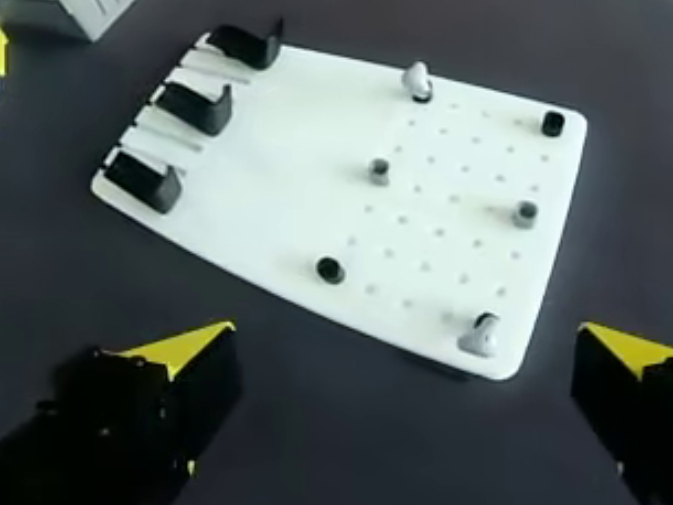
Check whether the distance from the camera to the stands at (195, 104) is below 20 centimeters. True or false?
false

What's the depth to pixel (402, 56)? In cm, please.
From the look of it, pixel (402, 56) is 29.4 centimeters from the camera.

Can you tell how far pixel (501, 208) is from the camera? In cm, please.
From where the picture was taken, pixel (501, 208) is about 23.0 centimeters away.

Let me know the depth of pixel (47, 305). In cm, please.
Pixel (47, 305) has a depth from the camera of 28.6 centimeters.

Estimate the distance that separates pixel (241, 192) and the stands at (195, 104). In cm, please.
Measured point to point, pixel (241, 192) and the stands at (195, 104) are 7.1 centimeters apart.

